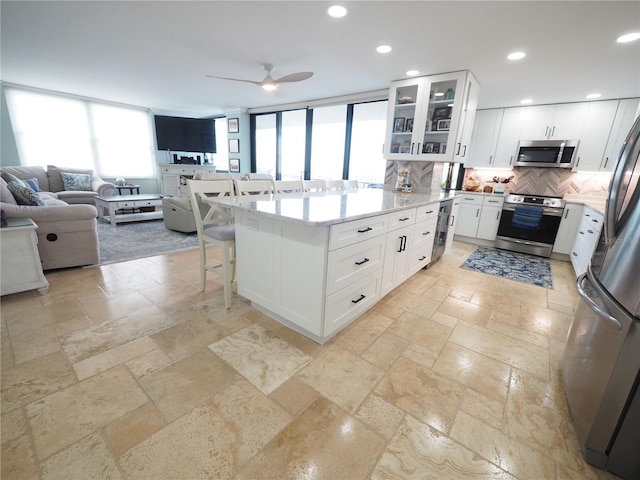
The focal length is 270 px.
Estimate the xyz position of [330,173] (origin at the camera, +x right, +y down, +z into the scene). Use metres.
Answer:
(0.22, -1.41, 5.65)

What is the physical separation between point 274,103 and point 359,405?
242 inches

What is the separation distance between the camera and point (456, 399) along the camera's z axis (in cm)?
147

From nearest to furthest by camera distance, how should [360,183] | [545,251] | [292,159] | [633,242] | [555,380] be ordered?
[633,242] < [555,380] < [545,251] < [360,183] < [292,159]

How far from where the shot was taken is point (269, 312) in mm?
2146

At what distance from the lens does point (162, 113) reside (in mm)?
7371

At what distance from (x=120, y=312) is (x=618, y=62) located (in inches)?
201

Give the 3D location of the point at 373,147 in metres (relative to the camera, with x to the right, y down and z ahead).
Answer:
(0.98, -1.70, 4.90)

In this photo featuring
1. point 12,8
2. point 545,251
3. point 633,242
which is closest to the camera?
point 633,242

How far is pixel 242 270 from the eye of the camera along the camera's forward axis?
7.14 feet

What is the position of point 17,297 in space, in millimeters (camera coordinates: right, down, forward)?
(-2596, 493, 2287)

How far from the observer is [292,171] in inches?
251

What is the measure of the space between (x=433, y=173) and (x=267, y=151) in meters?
4.40

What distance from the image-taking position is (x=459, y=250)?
14.3 feet

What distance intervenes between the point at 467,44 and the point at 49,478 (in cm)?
397

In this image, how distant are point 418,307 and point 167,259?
296 centimetres

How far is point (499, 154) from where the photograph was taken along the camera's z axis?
180 inches

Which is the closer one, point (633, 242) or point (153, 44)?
point (633, 242)

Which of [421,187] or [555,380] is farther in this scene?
[421,187]

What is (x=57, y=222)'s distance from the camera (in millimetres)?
2670

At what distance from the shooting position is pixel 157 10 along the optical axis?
2342 mm

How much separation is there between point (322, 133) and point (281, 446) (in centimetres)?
549

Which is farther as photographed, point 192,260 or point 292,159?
point 292,159
